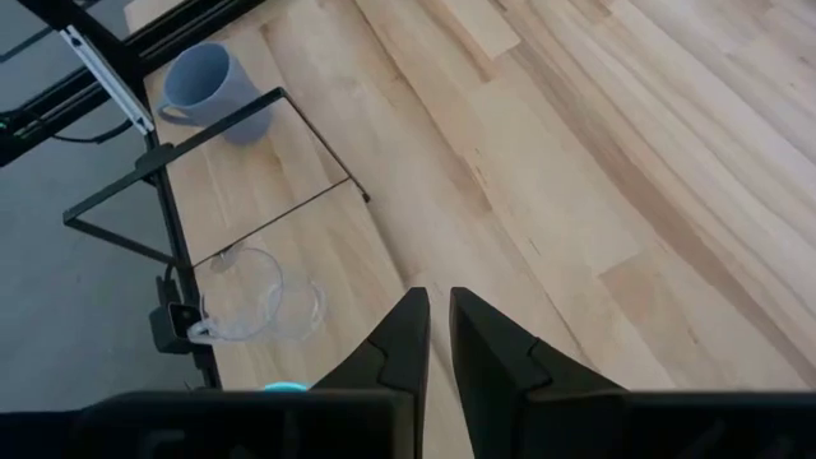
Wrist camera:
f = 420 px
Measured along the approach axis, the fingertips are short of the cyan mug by 38.5 cm.
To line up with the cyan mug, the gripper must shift left.
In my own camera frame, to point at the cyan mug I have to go up.
